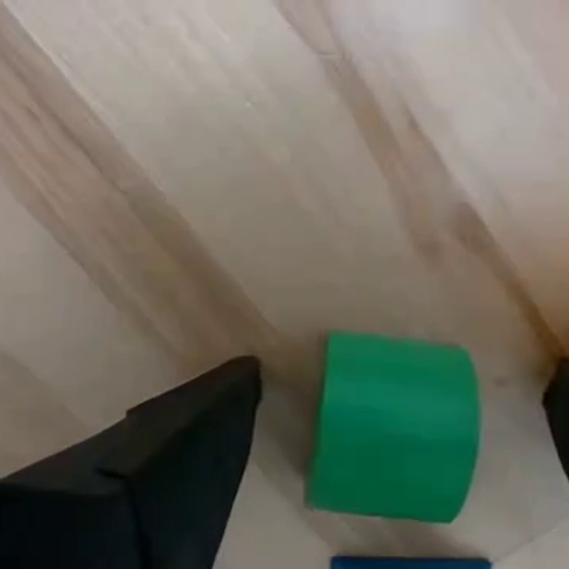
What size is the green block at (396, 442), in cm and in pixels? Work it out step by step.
True size ≈ 3.3 cm
Edge pixels: (386, 517), (410, 338)
Size in the image = √((410 - 386)² + (517 - 338)²) = 181 px
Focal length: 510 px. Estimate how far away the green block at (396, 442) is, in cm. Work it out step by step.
Depth = focal length · true size / size in the image = 510 · 3.3 / 181 = 9.3 cm
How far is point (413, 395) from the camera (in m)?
0.09
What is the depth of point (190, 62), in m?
0.09
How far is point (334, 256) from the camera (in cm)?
9.9
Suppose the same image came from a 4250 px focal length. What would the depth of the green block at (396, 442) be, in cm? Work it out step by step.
Depth = focal length · true size / size in the image = 4250 · 3.3 / 181 = 77.5 cm
